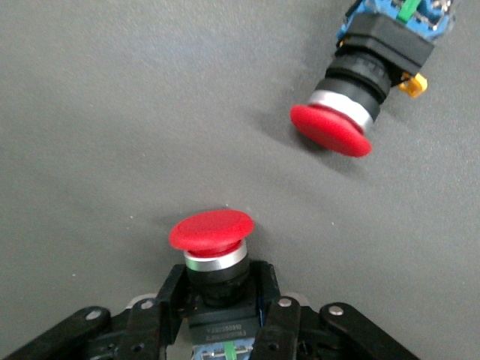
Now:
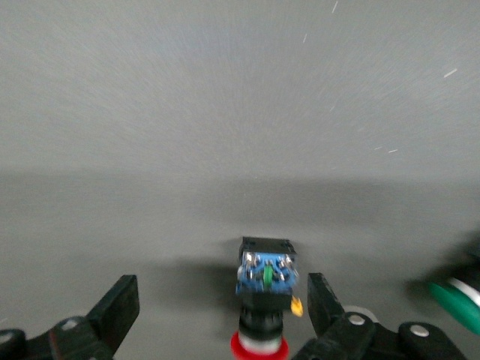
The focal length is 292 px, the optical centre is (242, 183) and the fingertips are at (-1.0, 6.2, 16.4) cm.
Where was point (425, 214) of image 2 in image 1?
out of view
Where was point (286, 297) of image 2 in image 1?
[423, 44]
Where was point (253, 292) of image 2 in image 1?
[380, 12]
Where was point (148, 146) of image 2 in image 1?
out of view
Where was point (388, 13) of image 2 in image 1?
out of view
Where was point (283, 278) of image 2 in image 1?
[429, 21]
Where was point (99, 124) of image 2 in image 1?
out of view
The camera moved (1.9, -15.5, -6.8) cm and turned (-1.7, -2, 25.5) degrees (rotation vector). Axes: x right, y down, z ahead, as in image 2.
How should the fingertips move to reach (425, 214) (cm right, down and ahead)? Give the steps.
Match in image 1: out of view, so can't triangulate
Depth ≈ 19.8 cm
Right of the camera ≈ 12.6 cm
Down from the camera ≈ 2.1 cm
From the fingertips = (right, down, depth) − fingertips = (12.6, 2.1, 19.8) − (-1.0, 6.2, 16.4) = (13.6, -4.1, 3.4) cm
Between the fingers? no
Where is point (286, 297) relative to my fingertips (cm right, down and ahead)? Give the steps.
Match in image 1: (423, 44)
Lens distortion: small
Corrected for the turn = (423, 44) rotated by (1.7, 2, -25.5) degrees = (357, -39)
Shift in y = -39 − 297 = -336 px
Pixels from centre = -39 − 183 = -222 px
Depth = (focal length × move down − pixels from centre × move ahead) ÷ shift = (292 × (-15.5) − (-222) × (-6.8)) ÷ (-336) = (-4526 − 1509.6) ÷ (-336) = -6035.6 ÷ (-336) = 18.0 cm
Right of the camera = (x − centre x) × depth ÷ focal length = (286 − 242) × 18.0 ÷ 292 = 2.7 cm
Down from the camera = (y − centre y) × depth ÷ focal length = (297 − 183) × 18.0 ÷ 292 = 7.0 cm
From the fingertips = (right, down, depth) − fingertips = (2.7, 7.0, 18.0) − (-1.0, 6.2, 16.4) = (3.7, 0.8, 1.6) cm
Between the fingers? maybe
